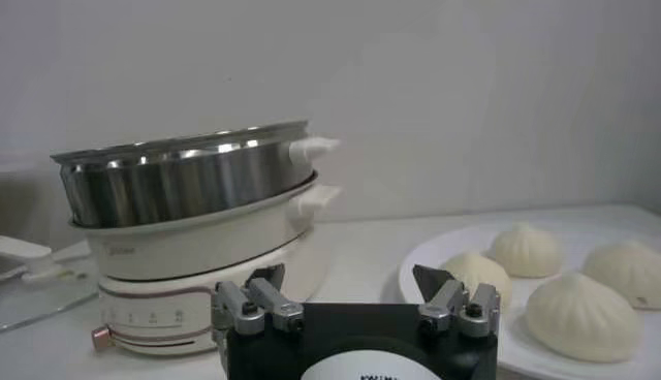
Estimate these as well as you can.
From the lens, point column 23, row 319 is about 17.8 in away.
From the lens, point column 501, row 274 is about 14.1 in away.
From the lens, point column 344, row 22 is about 24.4 in away.
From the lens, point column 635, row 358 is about 10.8 in away.
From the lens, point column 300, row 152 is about 14.2 in away.
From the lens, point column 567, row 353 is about 11.0 in away.
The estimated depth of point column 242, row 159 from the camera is 12.4 in.
